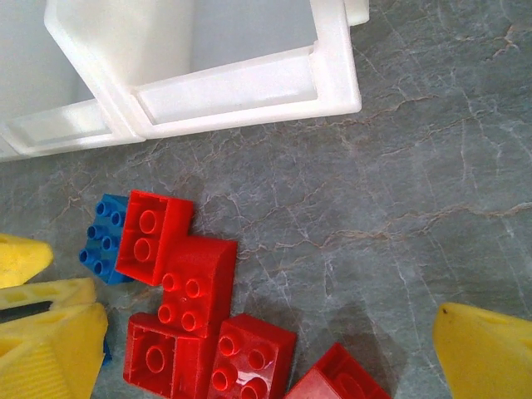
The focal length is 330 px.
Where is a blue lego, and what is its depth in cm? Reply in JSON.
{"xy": [98, 255], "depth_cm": 19.9}
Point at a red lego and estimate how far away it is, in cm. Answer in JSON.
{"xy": [255, 348], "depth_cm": 14.0}
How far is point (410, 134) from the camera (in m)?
0.14
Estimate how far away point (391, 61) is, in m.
0.15
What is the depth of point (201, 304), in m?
0.16
